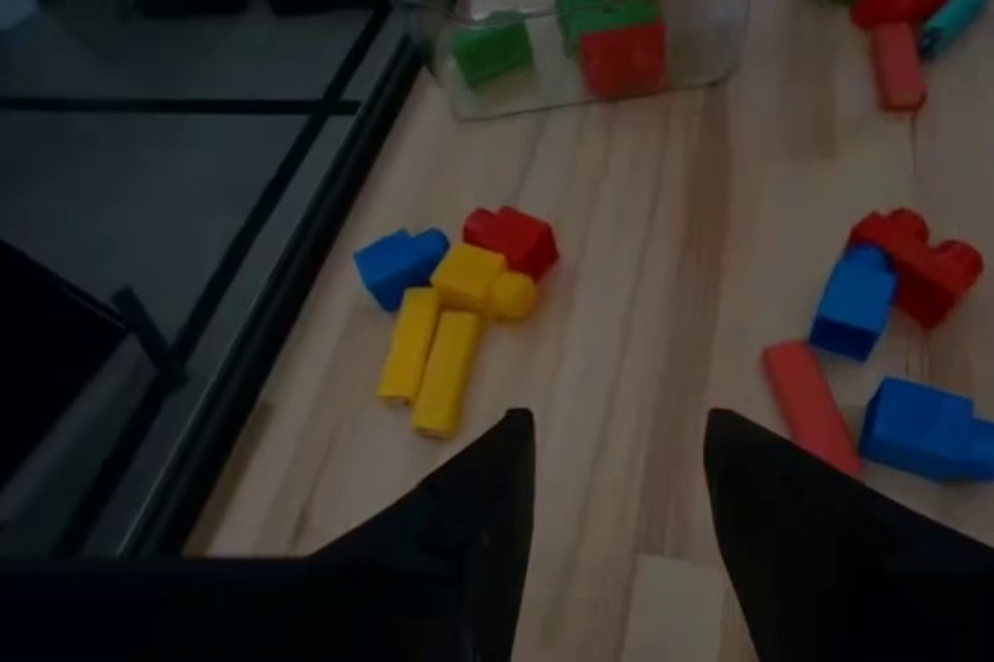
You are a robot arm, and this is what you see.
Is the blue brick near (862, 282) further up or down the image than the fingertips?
up
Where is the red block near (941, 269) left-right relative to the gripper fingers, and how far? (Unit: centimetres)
right 17.7 centimetres
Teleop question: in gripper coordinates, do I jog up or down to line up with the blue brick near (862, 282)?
down
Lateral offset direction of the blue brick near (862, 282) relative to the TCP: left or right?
right
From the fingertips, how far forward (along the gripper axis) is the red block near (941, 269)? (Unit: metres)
about 0.201 metres
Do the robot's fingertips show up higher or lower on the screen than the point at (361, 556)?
higher
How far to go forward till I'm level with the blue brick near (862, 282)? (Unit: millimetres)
about 203 millimetres
